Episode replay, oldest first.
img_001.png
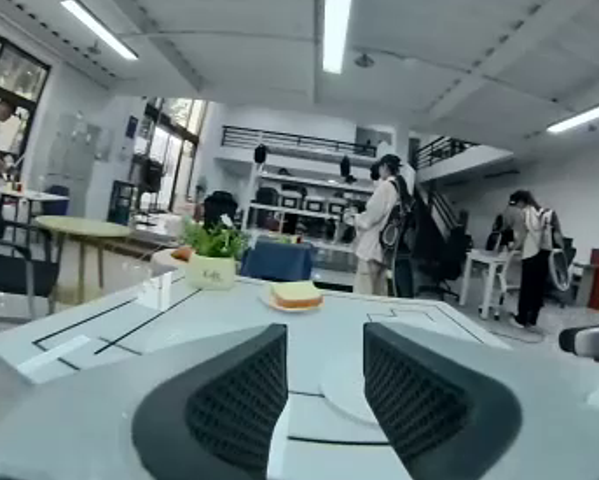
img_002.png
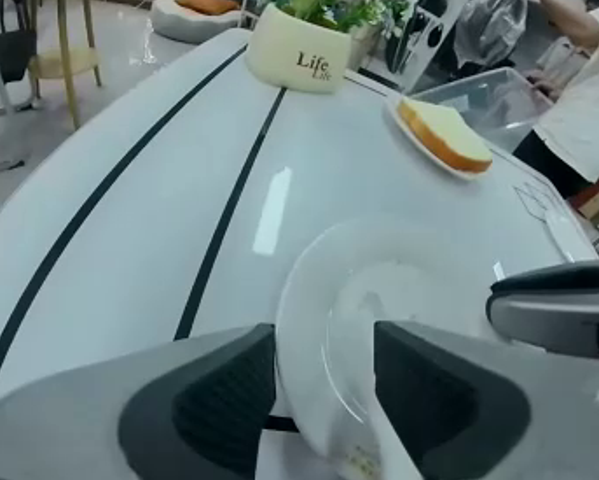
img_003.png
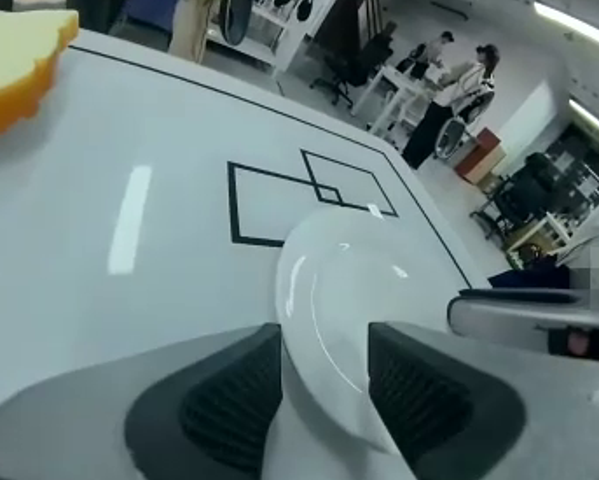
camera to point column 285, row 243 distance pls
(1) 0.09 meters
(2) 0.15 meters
2

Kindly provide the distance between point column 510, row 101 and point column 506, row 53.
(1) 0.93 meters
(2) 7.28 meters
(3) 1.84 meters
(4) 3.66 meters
1

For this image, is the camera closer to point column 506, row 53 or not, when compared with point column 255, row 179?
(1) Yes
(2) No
2

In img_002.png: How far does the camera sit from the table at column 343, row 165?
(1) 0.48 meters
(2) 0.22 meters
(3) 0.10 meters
2

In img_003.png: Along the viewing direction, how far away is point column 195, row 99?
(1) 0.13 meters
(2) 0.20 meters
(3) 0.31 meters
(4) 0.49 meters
2

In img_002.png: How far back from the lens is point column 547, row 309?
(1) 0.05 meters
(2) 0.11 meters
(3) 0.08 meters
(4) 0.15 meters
2

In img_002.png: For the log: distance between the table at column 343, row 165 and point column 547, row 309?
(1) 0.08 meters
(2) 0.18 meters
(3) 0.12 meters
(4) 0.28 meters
2

